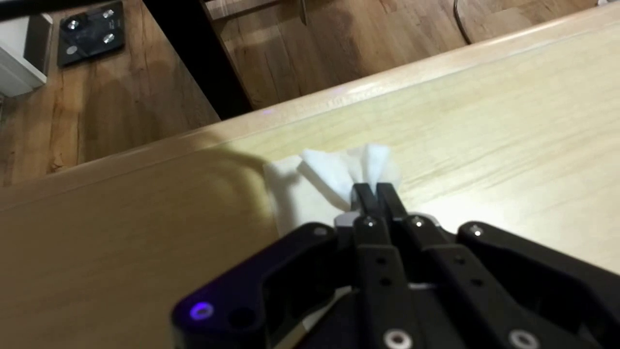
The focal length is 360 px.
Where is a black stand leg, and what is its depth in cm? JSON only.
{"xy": [181, 17], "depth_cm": 58.4}
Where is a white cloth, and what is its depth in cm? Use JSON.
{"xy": [311, 180], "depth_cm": 18.8}
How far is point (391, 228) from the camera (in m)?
0.148
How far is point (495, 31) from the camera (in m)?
1.193
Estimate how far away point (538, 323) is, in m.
0.073
